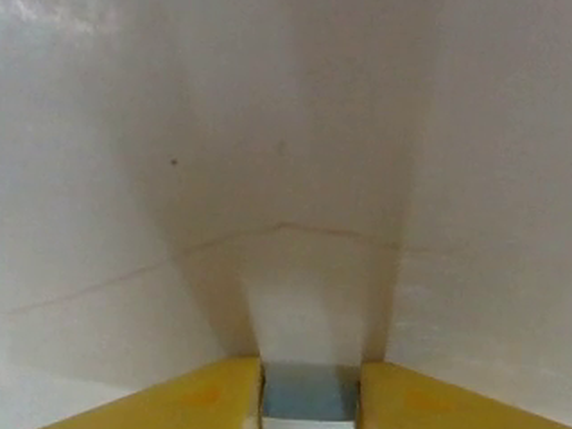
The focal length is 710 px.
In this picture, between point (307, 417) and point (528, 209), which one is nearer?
point (528, 209)

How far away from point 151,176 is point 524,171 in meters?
0.038

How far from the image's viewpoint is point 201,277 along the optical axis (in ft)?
0.274

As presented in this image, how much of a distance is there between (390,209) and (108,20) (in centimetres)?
3.4

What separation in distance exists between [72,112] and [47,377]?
0.044m

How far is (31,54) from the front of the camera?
0.066 metres

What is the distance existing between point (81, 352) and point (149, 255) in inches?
0.82

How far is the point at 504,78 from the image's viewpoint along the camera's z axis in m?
0.064

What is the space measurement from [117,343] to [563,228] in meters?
0.056

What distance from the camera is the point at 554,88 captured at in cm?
6.4

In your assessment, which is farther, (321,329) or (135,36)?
(321,329)

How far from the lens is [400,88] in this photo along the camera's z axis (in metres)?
0.066

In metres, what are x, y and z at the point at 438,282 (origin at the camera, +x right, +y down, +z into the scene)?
(0.017, 0.008, 0.081)

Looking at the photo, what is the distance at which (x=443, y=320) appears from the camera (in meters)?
0.085

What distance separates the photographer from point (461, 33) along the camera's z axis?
6.1 cm

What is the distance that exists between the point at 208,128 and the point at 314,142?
0.011 meters

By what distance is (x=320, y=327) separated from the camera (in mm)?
88

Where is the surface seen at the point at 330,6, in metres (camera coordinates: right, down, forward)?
(0.004, -0.018, 0.061)

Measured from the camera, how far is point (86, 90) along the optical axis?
6.9 centimetres

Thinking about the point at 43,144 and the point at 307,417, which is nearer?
the point at 43,144

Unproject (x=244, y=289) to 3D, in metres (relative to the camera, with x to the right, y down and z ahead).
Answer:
(-0.005, 0.009, 0.084)
